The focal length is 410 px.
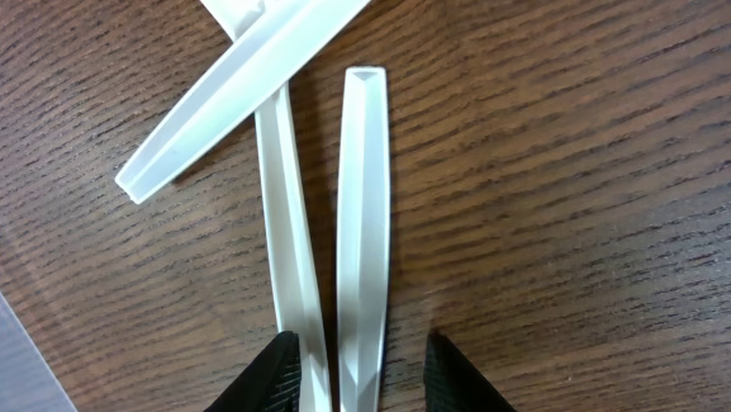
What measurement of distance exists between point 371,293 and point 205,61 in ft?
0.20

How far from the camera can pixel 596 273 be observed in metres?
0.09

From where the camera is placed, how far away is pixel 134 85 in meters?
0.09

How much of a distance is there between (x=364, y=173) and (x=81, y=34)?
70 millimetres

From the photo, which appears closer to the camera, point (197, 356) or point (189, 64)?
point (189, 64)

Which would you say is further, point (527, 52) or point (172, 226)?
point (172, 226)

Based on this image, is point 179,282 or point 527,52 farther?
point 179,282

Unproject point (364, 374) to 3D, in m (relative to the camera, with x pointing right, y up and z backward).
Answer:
(0.000, -0.041, -0.101)

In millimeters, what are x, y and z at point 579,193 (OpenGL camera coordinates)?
(43, 3, -83)

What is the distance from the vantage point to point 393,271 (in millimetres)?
94

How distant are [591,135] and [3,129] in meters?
0.13

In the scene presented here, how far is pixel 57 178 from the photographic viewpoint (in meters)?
0.10

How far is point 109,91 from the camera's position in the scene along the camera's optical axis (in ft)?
0.30

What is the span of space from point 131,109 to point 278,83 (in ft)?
0.12

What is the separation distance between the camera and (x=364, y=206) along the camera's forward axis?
88 mm

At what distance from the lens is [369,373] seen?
101 mm

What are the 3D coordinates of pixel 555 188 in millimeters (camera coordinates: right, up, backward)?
(39, 4, -84)

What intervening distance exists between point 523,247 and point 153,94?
88mm

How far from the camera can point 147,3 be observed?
85 millimetres

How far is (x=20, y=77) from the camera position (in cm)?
9.4

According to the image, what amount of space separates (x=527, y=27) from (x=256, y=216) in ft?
0.23
